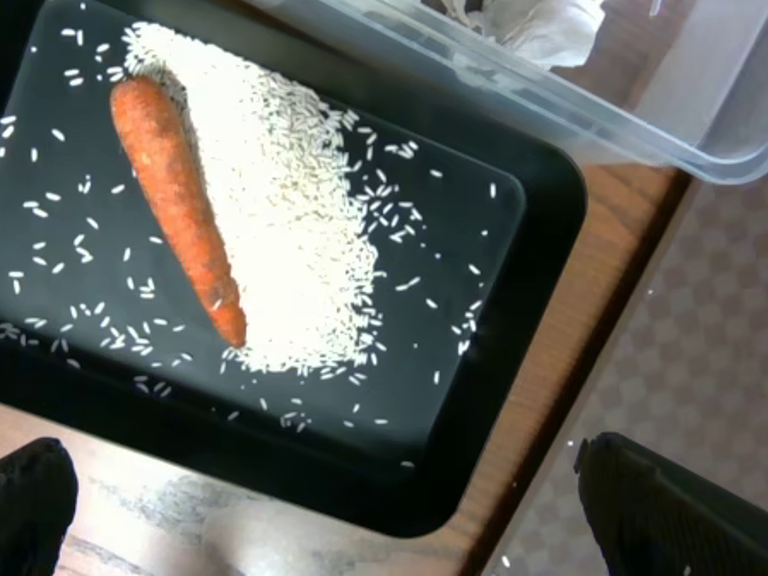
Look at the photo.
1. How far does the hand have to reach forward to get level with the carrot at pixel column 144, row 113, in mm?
roughly 170 mm
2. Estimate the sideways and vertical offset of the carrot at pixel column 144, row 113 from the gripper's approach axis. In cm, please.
left 7.5 cm, up 2.8 cm
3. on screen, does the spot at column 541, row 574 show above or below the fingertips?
below
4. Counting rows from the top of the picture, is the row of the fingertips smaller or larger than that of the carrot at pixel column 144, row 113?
larger
